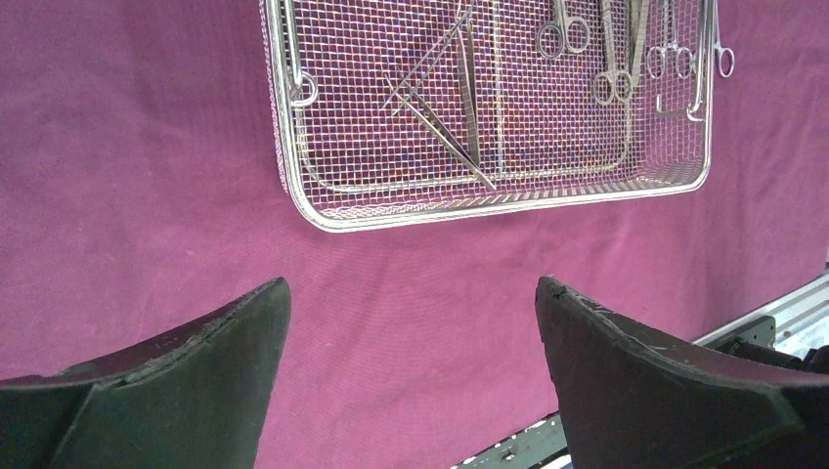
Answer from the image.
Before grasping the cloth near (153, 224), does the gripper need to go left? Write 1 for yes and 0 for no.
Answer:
1
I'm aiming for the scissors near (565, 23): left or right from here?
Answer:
right
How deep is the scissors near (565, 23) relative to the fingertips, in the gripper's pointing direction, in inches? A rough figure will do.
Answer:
approximately 11in
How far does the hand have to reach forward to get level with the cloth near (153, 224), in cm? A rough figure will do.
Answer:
approximately 8cm
